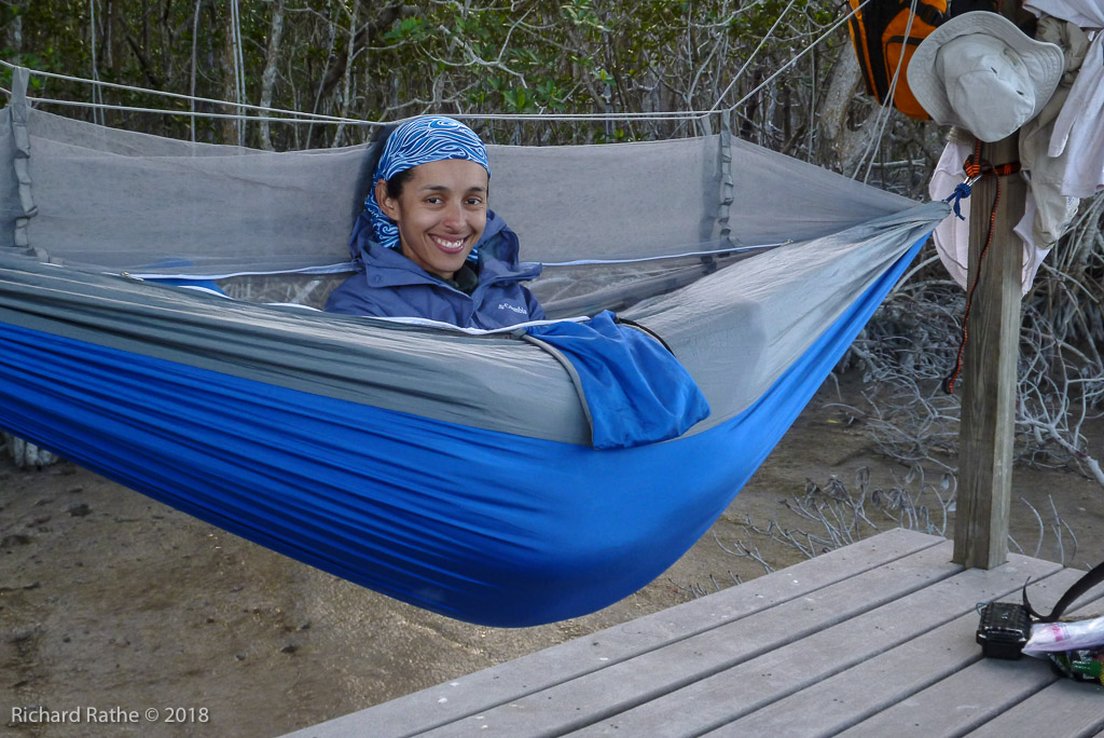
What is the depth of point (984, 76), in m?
1.837
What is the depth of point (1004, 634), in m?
1.849
